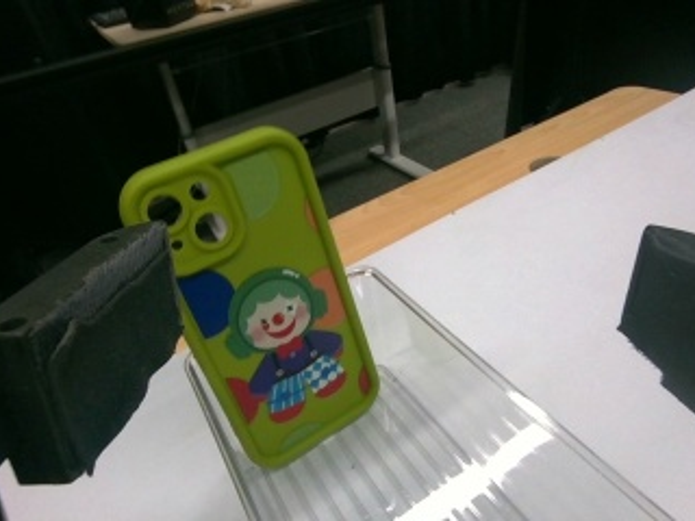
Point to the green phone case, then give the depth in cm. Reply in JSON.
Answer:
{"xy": [259, 305], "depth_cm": 20.7}

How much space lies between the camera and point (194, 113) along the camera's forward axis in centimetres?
158.0

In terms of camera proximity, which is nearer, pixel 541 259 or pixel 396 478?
pixel 396 478

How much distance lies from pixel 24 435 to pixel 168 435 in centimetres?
22.6

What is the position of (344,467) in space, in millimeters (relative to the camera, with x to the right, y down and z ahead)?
(-1, 102, 232)

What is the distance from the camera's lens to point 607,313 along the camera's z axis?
0.28 m

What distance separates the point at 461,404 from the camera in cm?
25.0

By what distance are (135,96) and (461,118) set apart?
4.540 ft

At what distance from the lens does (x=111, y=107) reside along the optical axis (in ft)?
4.78

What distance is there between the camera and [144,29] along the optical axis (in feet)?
3.38

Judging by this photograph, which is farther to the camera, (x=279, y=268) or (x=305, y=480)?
(x=305, y=480)

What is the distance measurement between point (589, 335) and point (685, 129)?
0.32m

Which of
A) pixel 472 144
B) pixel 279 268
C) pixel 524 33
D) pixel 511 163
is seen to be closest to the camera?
pixel 279 268

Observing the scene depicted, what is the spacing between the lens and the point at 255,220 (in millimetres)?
196

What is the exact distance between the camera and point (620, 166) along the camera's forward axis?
1.375 ft

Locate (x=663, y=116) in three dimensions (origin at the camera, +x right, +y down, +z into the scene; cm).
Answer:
(33.6, -15.4, 48.4)

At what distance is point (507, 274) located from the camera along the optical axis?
328 mm

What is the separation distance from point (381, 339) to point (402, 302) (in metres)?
0.05
